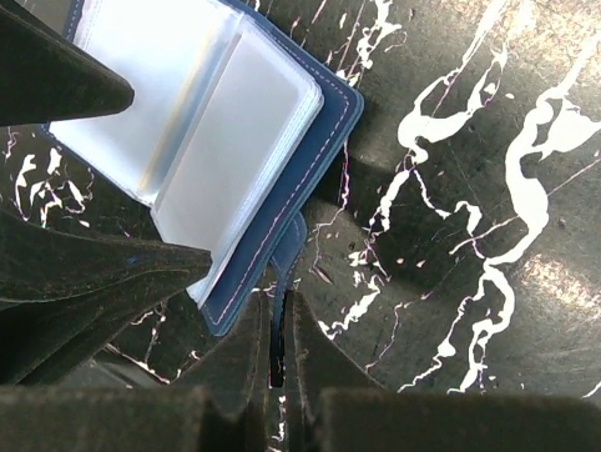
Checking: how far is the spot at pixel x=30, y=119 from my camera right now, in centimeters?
18.2 cm
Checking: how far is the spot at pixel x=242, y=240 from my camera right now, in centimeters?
17.2 cm
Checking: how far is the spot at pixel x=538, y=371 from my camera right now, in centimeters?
19.8 cm
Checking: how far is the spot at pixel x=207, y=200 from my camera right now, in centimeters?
18.6 cm
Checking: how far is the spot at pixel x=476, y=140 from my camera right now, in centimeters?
18.3 cm
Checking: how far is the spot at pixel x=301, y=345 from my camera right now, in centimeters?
10.0 cm
